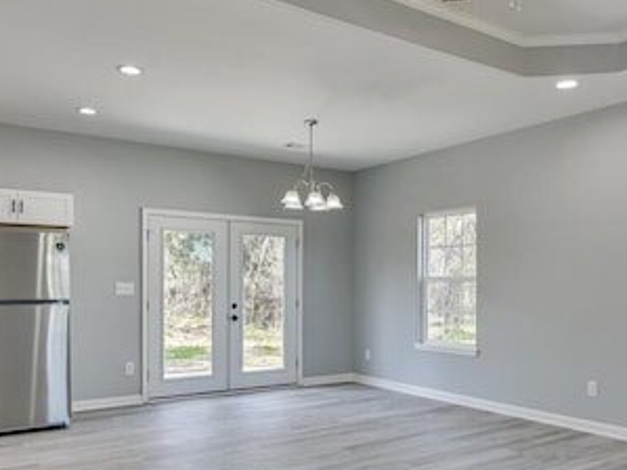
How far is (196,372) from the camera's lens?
6868 mm

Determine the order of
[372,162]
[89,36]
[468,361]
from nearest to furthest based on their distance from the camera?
[89,36] → [468,361] → [372,162]

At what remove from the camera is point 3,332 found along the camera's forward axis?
5.31 meters

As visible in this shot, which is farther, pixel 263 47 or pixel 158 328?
pixel 158 328

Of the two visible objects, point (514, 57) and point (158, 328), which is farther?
point (158, 328)

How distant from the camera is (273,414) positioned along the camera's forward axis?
5.81 metres

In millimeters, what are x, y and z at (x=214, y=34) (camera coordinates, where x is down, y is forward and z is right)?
(-1147, 3850, -554)

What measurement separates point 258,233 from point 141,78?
9.71 ft

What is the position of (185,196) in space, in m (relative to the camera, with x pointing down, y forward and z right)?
(-0.38, 6.95, -1.36)

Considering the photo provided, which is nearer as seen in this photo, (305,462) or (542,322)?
(305,462)

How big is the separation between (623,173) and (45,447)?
5.05 m

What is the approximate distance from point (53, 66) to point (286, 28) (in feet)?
5.89

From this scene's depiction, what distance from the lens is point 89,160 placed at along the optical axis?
6.50m

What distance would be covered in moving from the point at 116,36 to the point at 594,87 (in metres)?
3.31

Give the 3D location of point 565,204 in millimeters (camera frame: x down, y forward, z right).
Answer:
(-258, 5339, 2245)

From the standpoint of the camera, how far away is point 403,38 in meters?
3.82

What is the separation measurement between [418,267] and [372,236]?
3.12 ft

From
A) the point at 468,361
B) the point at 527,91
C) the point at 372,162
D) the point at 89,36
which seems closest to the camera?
the point at 89,36

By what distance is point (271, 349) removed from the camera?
738 centimetres

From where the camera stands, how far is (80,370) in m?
6.25

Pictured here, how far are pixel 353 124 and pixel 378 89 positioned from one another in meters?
1.04

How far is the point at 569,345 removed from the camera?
5.15 meters

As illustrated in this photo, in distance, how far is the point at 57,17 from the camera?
3740 mm
